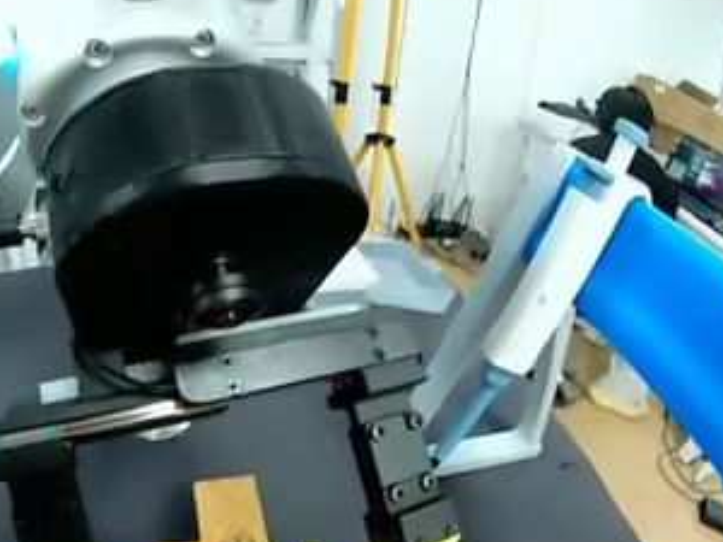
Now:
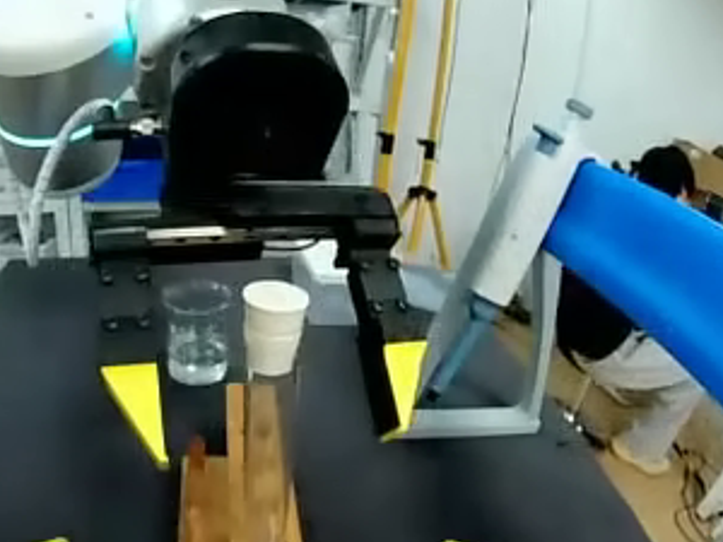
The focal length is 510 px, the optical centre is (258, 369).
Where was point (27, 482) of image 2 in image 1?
out of view
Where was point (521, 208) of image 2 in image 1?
[555, 264]
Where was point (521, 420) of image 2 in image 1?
[523, 446]
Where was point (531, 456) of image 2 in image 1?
[535, 487]
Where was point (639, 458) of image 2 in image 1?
[619, 402]
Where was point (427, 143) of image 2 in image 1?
[383, 88]
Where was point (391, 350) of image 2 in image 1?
out of view
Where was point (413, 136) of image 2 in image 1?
[367, 81]
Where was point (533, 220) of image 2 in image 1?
[567, 279]
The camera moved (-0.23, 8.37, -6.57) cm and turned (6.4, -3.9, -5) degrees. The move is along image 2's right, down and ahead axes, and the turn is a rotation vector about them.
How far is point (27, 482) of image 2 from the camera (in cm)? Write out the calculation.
In image 1: out of view, so can't triangulate
Estimated depth ~ 36.5 cm
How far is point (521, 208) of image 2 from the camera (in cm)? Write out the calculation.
In image 1: (555, 264)
Lens distortion: too large to triangulate
Estimated depth ~ 27.1 cm
